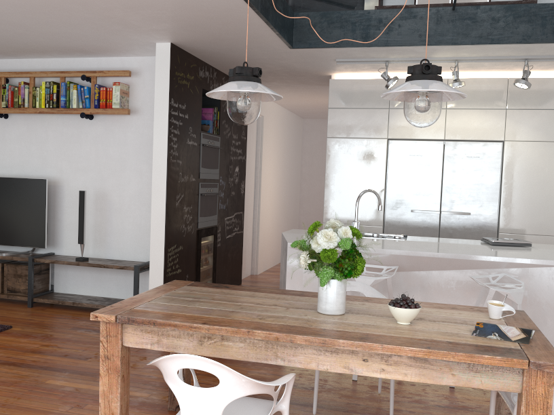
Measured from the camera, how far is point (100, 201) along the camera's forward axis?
6.02 m

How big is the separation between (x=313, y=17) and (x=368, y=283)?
2.41 metres

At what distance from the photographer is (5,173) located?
6.27 metres

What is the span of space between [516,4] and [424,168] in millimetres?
1882

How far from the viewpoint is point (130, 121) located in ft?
19.4

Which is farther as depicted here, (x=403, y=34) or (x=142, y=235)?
(x=142, y=235)

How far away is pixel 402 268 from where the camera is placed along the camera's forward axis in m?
4.51

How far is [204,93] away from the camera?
6.35m

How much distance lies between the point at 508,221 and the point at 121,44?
408cm

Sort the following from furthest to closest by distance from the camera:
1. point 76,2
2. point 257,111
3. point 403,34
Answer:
1. point 403,34
2. point 76,2
3. point 257,111

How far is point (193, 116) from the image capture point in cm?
580

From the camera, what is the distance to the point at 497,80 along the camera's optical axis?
6.05 m

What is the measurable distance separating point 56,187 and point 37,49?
4.52 ft

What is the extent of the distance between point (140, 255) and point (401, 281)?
2.69 meters

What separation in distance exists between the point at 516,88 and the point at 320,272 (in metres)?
4.17

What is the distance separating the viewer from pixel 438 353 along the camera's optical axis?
227 cm

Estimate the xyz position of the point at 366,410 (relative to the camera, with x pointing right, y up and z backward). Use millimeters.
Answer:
(533, -1208, -3589)

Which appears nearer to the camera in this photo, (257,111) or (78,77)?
(257,111)

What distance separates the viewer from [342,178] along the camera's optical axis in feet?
21.1

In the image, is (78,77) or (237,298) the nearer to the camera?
(237,298)

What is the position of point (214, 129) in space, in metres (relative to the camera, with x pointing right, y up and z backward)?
(-0.68, 0.84, -6.48)

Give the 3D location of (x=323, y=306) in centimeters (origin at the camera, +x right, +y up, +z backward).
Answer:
(21, -46, -279)

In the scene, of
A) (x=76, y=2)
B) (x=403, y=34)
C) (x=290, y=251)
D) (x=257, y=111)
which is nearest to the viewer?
(x=257, y=111)
